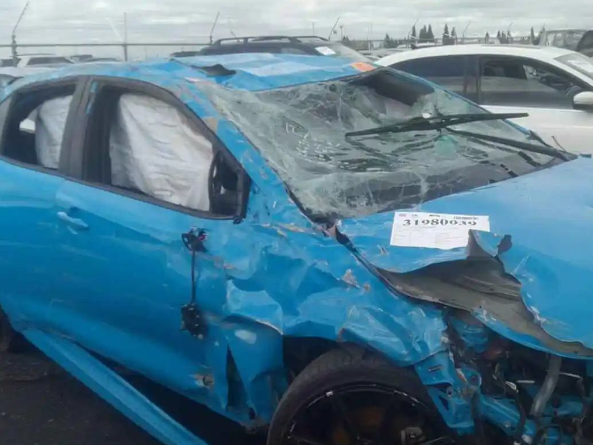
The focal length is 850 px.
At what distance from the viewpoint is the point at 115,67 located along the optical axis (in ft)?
13.5

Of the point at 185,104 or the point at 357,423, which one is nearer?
the point at 357,423

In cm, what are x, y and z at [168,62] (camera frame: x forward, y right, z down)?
(409, -61, -75)

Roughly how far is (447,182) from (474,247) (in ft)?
2.40

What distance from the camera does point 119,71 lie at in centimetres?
399

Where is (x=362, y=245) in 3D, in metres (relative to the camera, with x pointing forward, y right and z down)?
(2.85, 0.22, 0.08)

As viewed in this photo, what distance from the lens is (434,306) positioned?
2.67 metres

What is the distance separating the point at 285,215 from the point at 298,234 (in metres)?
0.11

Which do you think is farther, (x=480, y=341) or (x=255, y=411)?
(x=255, y=411)

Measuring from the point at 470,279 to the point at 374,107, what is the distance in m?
1.58

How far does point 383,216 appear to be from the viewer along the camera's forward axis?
3.03m

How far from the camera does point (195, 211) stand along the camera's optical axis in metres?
3.34

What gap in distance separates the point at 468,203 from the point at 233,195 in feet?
2.95

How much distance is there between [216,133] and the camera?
3.38 meters

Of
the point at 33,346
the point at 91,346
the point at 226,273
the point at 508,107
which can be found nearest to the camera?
the point at 226,273

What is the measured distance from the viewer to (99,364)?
3.93 m

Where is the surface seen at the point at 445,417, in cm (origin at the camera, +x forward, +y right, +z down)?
(262, 47, 61)

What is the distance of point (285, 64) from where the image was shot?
14.0 feet

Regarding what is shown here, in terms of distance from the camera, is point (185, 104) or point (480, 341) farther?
point (185, 104)

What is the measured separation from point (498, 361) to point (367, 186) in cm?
94

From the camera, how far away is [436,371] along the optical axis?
2.61m

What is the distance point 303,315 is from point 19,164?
2.13 m

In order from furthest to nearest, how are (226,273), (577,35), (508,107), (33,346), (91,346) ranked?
(577,35) > (508,107) > (33,346) > (91,346) > (226,273)
